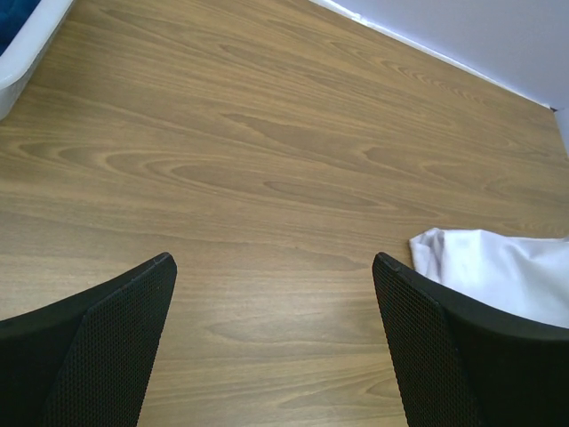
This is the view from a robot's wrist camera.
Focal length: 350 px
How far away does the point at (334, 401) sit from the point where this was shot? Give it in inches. 13.1
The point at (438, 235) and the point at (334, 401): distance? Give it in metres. 0.242
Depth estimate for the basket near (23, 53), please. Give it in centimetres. 20.6
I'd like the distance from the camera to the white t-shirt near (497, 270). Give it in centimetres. 47.5
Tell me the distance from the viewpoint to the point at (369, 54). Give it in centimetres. 52.7
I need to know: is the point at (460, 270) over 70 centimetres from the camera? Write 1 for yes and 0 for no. 0
